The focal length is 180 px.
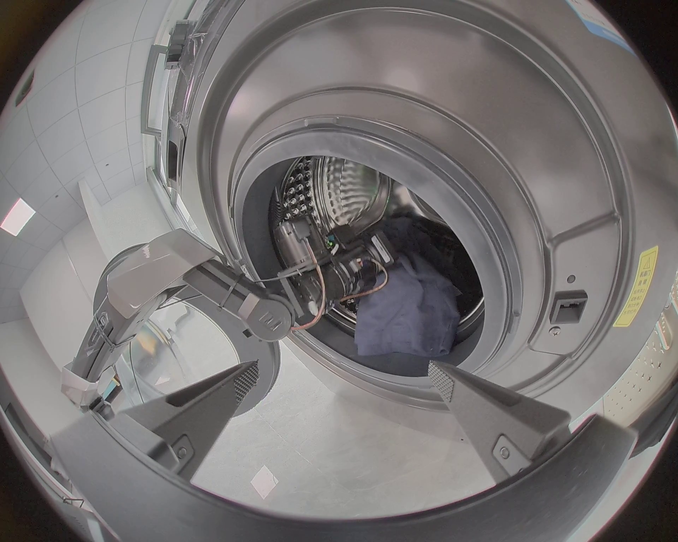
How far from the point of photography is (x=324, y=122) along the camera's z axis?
0.270 ft

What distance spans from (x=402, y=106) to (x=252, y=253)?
245 mm

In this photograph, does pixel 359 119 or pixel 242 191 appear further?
pixel 242 191

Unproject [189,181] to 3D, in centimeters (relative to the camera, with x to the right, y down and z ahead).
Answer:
(-22.6, -13.4, 21.2)

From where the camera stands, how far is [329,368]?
13.91 inches

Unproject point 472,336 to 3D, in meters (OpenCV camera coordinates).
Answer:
(0.143, 0.072, 0.164)

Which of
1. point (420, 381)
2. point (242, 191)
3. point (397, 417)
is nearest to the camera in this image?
point (242, 191)

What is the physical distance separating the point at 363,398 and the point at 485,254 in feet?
1.43

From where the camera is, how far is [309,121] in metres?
0.09

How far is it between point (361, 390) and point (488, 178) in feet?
1.30

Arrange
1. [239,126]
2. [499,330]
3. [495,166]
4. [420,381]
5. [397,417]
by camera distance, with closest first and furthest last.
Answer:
[495,166], [499,330], [239,126], [420,381], [397,417]

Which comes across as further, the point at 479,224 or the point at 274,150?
the point at 274,150

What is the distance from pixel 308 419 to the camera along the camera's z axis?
514 mm

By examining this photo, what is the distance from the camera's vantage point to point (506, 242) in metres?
0.07

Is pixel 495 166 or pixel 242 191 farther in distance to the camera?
pixel 242 191

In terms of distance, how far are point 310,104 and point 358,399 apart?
55.8 centimetres

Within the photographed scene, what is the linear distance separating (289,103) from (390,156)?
0.08 meters

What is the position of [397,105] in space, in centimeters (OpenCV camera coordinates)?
(2.7, -7.5, 6.4)

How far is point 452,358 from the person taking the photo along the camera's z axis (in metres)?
0.17

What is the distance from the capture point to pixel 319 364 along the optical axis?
0.37 m

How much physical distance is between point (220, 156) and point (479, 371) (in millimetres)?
329

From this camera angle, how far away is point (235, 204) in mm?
180

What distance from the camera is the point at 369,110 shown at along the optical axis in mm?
71
